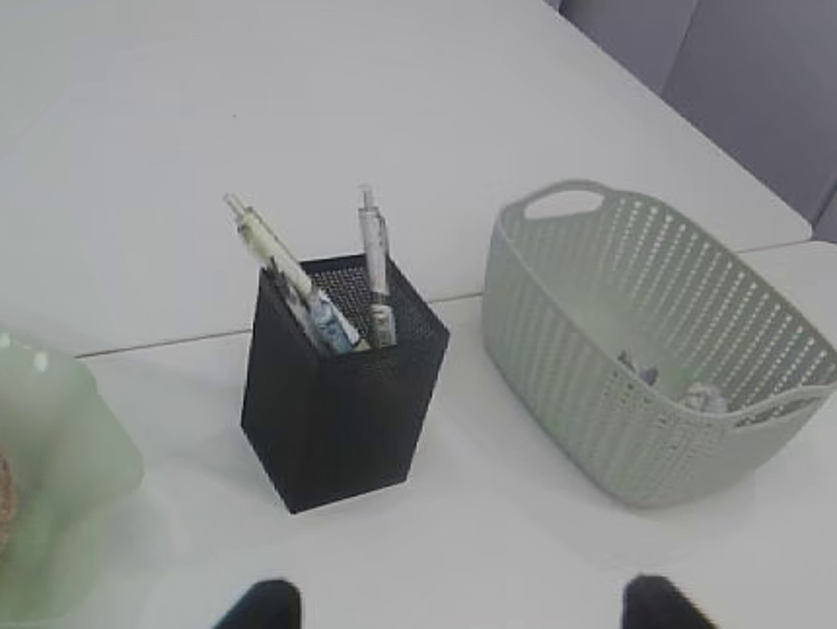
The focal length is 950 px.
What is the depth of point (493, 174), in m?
0.824
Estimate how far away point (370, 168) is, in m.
0.781
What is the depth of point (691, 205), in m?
0.866
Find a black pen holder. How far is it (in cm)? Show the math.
Pixel: (329, 421)
Endpoints: (327, 503), (361, 256)
Size in pixels = √((361 - 327)² + (503 - 256)²) = 249 px
Actual size ≈ 13.1 cm
Depth = focal length · actual size / size in pixels = 950 · 13.1 / 249 = 50.0 cm
